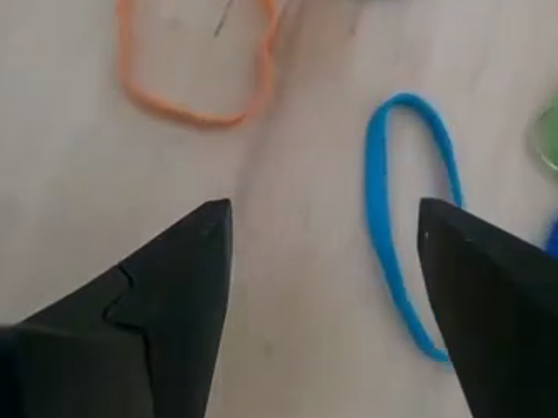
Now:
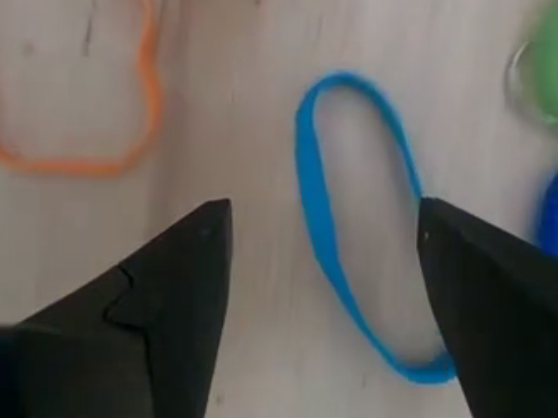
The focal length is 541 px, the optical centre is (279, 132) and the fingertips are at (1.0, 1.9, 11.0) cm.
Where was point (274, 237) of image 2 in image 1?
[338, 213]
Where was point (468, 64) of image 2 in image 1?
[500, 115]
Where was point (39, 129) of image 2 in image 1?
[167, 83]
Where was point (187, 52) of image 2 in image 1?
[294, 54]
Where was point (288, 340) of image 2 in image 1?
[338, 305]
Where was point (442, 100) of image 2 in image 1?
[479, 137]
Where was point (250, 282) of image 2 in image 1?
[313, 246]
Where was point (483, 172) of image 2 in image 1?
[504, 200]
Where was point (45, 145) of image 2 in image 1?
[169, 96]
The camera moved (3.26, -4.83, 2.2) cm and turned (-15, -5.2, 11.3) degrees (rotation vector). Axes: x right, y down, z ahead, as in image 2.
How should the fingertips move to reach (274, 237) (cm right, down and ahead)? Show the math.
In image 1: (338, 213)
Lens distortion: small
With the camera's turn undone = (338, 213) rotated by (15, 5.2, -11.3) degrees = (389, 53)
Parallax in y = 53 - 237 = -184 px
Pixels from centre = 53 - 132 = -79 px
Depth = (focal length · move down - pixels from centre · move ahead) / parallax = (541 · (-4.83) - (-79) · 2.2) / (-184) = (-2613.03 - (-173.8)) / (-184) = -2439.23 / (-184) = 13.3 cm
Right of the camera = (x - centre x) · depth / focal length = (274 - 279) · 13.3 / 541 = -0.1 cm
Down from the camera = (y - centre y) · depth / focal length = (237 - 132) · 13.3 / 541 = 2.6 cm
From the fingertips = (right, down, depth) - fingertips = (-0.1, 2.6, 13.3) - (1.0, 1.9, 11.0) = (-1.1, 0.7, 2.3) cm
Between the fingers? no
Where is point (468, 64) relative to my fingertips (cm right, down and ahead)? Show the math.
In image 1: (500, 115)
Lens distortion: small
With the camera's turn undone = (500, 115) rotated by (15, 5.2, -11.3) degrees = (551, -88)
Parallax in y = -88 - 64 = -152 px
Pixels from centre = -88 - 132 = -220 px
Depth = (focal length · move down - pixels from centre · move ahead) / parallax = (541 · (-4.83) - (-220) · 2.2) / (-152) = (-2613.03 - (-484)) / (-152) = -2129.03 / (-152) = 14.0 cm
Right of the camera = (x - centre x) · depth / focal length = (468 - 279) · 14.0 / 541 = 4.9 cm
Down from the camera = (y - centre y) · depth / focal length = (64 - 132) · 14.0 / 541 = -1.8 cm
From the fingertips = (right, down, depth) - fingertips = (4.9, -1.8, 14.0) - (1.0, 1.9, 11.0) = (3.9, -3.7, 3.0) cm
Between the fingers? no
